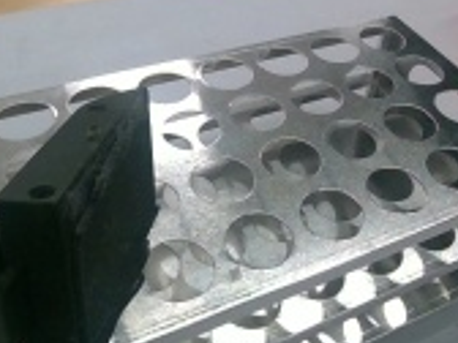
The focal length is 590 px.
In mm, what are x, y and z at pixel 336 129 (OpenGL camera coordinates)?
(36, 14, -194)

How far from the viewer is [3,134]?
0.635 feet

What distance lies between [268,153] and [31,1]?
29.5 cm

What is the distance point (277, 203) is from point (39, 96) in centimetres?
8.8

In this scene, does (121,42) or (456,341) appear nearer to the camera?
(456,341)

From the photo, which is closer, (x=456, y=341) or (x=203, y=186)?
(x=203, y=186)

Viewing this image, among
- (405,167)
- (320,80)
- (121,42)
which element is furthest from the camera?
(121,42)

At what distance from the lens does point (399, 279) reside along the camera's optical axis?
19.1 centimetres

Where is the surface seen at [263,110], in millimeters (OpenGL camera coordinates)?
(12, 21, -198)

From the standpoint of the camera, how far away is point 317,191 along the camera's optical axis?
174 millimetres

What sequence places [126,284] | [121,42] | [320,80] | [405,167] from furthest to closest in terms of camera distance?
[121,42] → [320,80] → [405,167] → [126,284]

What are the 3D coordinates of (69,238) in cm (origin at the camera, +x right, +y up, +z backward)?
(-1.8, -0.8, -7.2)

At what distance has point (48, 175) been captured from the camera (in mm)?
76

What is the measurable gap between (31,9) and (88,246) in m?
0.369

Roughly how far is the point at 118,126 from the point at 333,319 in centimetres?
11.8

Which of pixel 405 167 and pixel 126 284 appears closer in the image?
pixel 126 284

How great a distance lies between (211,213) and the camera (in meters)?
0.167

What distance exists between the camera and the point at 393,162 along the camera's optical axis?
183 mm

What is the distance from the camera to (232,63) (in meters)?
0.215

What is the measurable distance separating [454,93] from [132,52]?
7.65 inches

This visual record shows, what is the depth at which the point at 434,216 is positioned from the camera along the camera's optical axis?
0.557 ft

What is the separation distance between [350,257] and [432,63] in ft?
0.340

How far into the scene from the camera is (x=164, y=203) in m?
0.169
